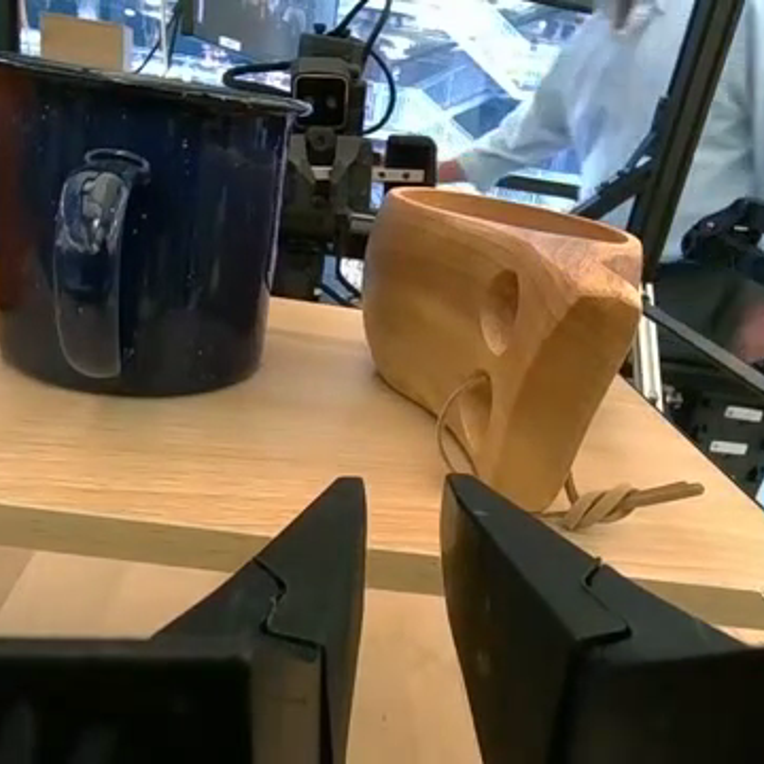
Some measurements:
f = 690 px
**What is the remaining forward travel for the fingers to reach the dark navy mug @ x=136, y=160 in metres? Round it.**
0.09 meters

**How far left or right should I steer the arm to line up with the stubby handle @ x=94, y=194 in metres? Round it.**
left 0.07 meters

**Quick one: lateral offset from the jaws to the dark navy mug in metres? Round it.**
left 0.06 meters

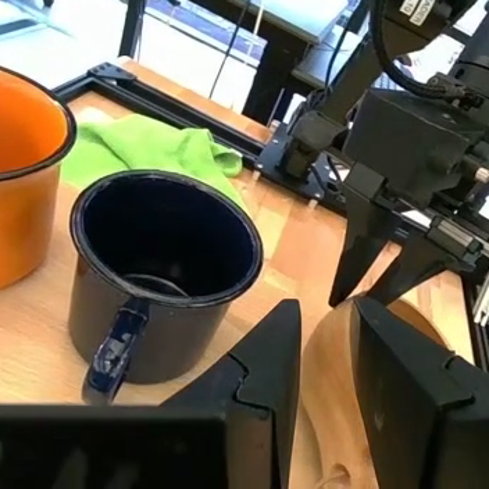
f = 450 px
**What is the remaining forward travel for the fingers to reach the navy mug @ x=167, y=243 in metres? Round it.**
0.19 meters

**How far left or right should I steer the arm to line up with the navy mug in metres? Round it.**
left 0.09 meters

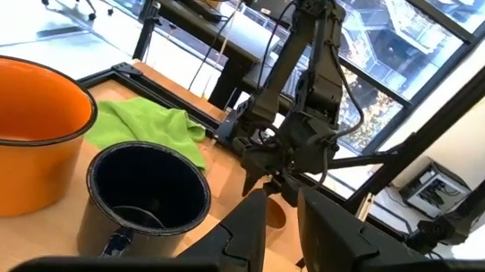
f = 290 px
**What is the remaining forward travel for the fingers to reach the stubby handle @ x=117, y=245 in metres? Round it.**
0.08 meters

**How far left or right should I steer the arm to line up with the stubby handle @ x=117, y=245 in metres? Round it.**
left 0.11 meters

